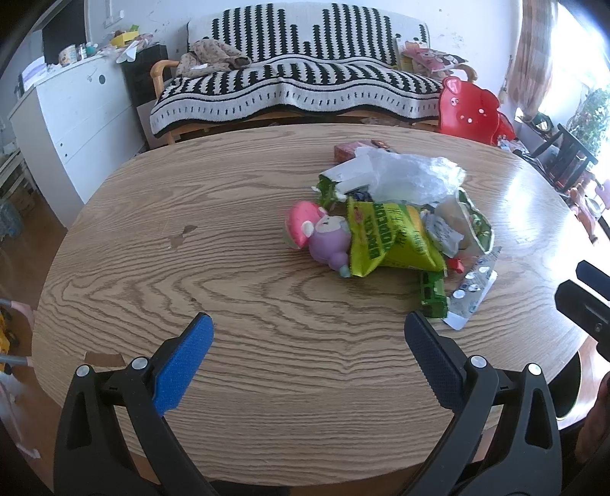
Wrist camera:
farthest of the spot at pixel (425, 116) and the spot at pixel (400, 236)	The spot at pixel (425, 116).
pixel of the yellow-green popcorn bag	(385, 239)
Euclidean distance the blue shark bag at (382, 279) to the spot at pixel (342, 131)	Not visible.
the spot at pixel (214, 105) or the spot at pixel (207, 370) nearer camera	The spot at pixel (207, 370).
